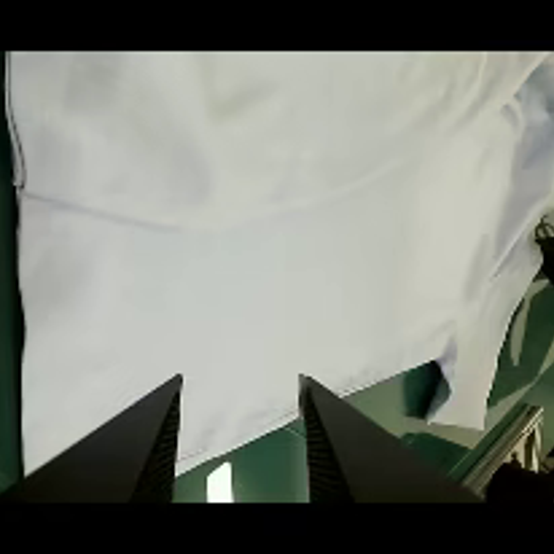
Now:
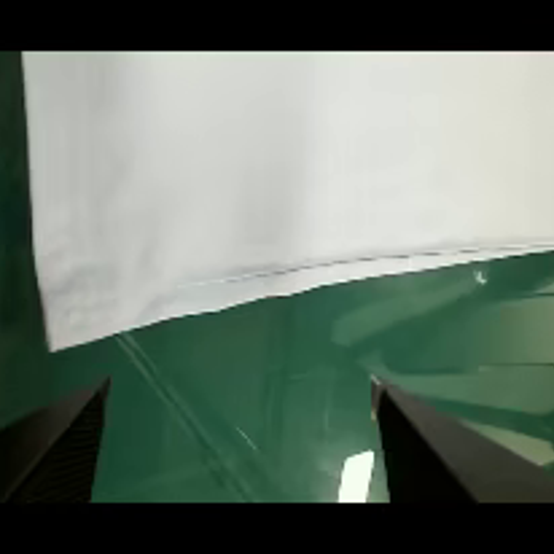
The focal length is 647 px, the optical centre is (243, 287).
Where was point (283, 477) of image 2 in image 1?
out of view
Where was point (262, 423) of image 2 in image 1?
out of view
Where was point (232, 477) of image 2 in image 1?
out of view
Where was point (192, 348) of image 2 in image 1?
out of view
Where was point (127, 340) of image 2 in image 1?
out of view
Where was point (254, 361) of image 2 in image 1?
out of view
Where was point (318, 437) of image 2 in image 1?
out of view
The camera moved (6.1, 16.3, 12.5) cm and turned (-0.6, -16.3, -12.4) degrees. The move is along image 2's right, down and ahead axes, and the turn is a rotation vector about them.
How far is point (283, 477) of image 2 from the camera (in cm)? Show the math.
Same point in image 1: out of view, so can't triangulate
Estimated depth ~ 32.6 cm
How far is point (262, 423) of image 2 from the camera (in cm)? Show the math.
Same point in image 1: out of view, so can't triangulate
Estimated depth ~ 30.8 cm
